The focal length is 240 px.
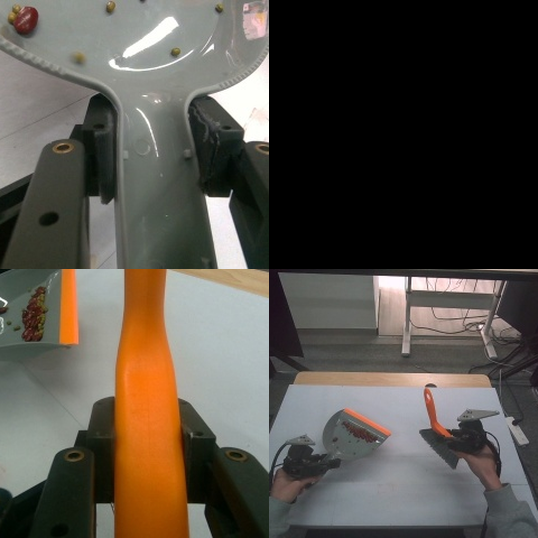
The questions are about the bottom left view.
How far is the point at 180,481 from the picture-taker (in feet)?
0.252

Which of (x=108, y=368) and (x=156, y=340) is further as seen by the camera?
(x=108, y=368)

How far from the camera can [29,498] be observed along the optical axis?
6.3 centimetres

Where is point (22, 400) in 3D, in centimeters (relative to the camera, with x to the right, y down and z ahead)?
(-13.7, -0.3, 28.6)

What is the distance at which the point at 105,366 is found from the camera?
303mm

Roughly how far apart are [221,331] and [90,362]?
0.560 feet

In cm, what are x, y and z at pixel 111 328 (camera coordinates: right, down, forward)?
(-3.4, -10.9, 34.9)

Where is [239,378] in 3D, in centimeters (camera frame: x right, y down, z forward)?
(11.1, -2.7, 26.6)

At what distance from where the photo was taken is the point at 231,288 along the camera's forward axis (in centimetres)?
36.6

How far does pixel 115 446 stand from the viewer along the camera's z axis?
0.262 ft

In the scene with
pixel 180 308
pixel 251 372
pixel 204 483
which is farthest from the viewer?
pixel 180 308

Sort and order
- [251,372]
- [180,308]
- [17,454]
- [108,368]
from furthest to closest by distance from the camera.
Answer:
[180,308] > [108,368] > [251,372] > [17,454]

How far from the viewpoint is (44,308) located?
10.74 inches

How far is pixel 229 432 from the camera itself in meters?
0.230

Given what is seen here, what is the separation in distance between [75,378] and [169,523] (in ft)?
0.821

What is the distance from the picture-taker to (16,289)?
1.036ft

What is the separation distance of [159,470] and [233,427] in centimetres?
17.6

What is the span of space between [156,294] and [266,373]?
21.1cm

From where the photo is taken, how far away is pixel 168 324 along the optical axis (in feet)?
1.103

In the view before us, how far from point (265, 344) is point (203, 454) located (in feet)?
0.861

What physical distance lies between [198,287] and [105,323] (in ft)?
0.509

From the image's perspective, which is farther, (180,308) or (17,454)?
(180,308)

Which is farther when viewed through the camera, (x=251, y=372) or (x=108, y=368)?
(x=108, y=368)
